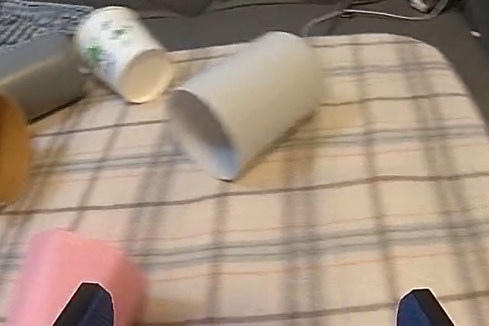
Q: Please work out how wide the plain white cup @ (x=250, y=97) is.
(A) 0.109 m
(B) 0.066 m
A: (B)
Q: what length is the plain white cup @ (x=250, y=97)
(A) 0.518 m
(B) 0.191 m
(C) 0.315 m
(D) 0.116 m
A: (D)
